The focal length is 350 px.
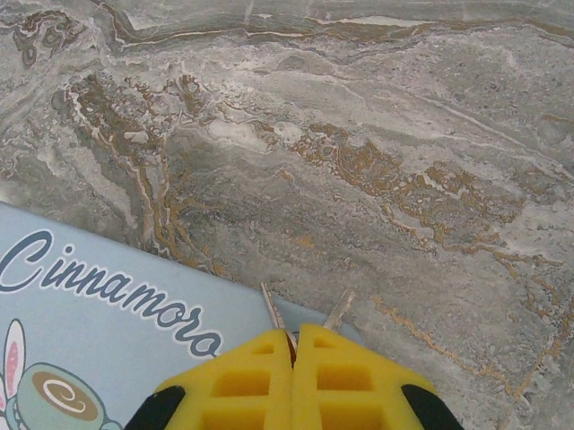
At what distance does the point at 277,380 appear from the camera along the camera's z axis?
2.61 inches

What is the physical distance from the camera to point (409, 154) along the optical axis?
0.628ft

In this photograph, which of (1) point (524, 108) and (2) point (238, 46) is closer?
(1) point (524, 108)

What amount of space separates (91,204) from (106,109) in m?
0.064

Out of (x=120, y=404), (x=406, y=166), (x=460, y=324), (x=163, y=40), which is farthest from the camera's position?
(x=163, y=40)

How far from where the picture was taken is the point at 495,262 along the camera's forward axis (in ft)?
0.561

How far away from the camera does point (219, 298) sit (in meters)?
0.116

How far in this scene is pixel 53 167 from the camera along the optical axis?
8.47 inches

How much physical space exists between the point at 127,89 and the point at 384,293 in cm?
20.1

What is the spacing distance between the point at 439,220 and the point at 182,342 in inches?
5.38

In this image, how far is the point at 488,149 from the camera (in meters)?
0.187

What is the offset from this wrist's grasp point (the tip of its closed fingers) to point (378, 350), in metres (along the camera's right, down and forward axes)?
(0.042, 0.029, 0.073)

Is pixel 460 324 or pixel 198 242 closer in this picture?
pixel 460 324

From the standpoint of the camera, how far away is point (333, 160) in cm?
19.5

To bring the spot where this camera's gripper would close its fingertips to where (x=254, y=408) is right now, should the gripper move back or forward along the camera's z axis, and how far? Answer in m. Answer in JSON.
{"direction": "back", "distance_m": 0.034}

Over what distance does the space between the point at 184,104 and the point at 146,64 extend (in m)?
0.043

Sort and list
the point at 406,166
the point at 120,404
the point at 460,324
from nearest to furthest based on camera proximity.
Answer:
1. the point at 120,404
2. the point at 460,324
3. the point at 406,166

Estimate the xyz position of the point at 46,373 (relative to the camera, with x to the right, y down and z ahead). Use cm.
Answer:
(-8.1, 5.3, 11.5)

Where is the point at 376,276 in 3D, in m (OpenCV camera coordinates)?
(0.044, 0.031, 0.176)

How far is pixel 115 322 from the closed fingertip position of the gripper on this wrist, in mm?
62

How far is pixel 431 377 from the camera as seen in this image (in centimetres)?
16.0

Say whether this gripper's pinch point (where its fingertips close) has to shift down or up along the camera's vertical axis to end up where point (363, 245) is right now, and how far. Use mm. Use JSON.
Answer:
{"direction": "up", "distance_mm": 20}

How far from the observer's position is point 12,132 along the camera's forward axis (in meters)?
0.226

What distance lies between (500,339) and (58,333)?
18.2 cm

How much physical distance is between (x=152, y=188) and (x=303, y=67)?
0.382 ft

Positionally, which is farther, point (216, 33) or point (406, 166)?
point (216, 33)

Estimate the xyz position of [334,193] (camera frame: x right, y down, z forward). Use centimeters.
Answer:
(2.5, -1.2, 19.0)
